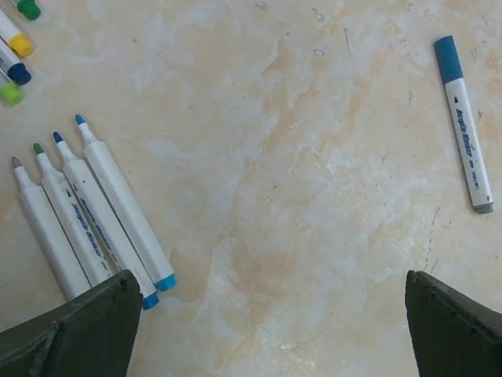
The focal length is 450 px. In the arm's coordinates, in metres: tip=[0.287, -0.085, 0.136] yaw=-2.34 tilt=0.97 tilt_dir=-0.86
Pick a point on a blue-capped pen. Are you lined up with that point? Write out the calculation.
Blue-capped pen: pixel (464, 121)
Going straight down, the gripper lands at: (244, 277)
Gap right in the picture: about 0.147 m
Gap up in the picture: about 0.103 m
Picture right, in the arm's axes = (cos(yaw), sin(yaw)) = (cos(-2.34), sin(-2.34)) = (-0.696, -0.718)
Picture up, in the arm's axes = (-sin(yaw), cos(yaw)) = (0.718, -0.696)
Move = gap right * picture right + gap up * picture up = 0.147 * (-0.696, -0.718) + 0.103 * (0.718, -0.696) = (-0.028, -0.177) m
New position = tip + move = (0.287, -0.085) + (-0.028, -0.177) = (0.259, -0.262) m
Distance to move = sqrt((-0.028)^2 + (-0.177)^2) = 0.179 m
Lined up (within 0.02 m)? 0.179 >= 0.02, so no
